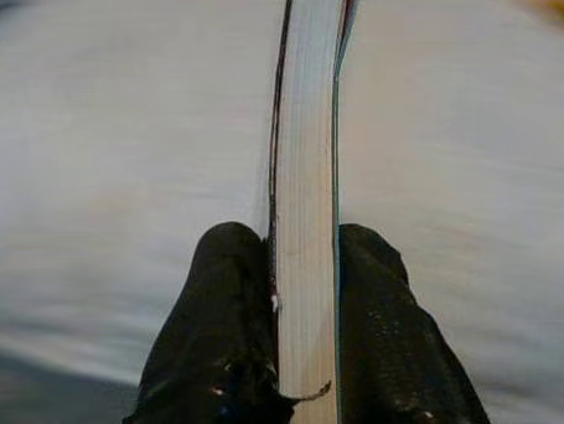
Q1. Find the difference in distance from the camera, the point at <67, 159> versus the point at <329, 407>.
A1. By about 32.0 cm.

Q2. what depth is the thin book at <305, 118> at
A2. The thin book at <305, 118> sits about 7.8 cm away.

Q3. how far is the point at <329, 407> from the thin book at <305, 118> in real life
A3. I'd say 4.1 cm.

Q4. what is distance between the point at <32, 229> and the point at <283, 229>
A4. Just about 33.2 cm.

Q5. Work out which of the point at <32, 229> and the point at <283, 229> is closer to the camera.
A5. The point at <283, 229> is in front.

Q6. Report the depth difference of the point at <176, 119> with respect to the point at <423, 316>.
A6. 35.2 cm behind.

Q7. How far is the point at <319, 117> from me, looking through this camera?
A7. Maybe 7.8 cm.

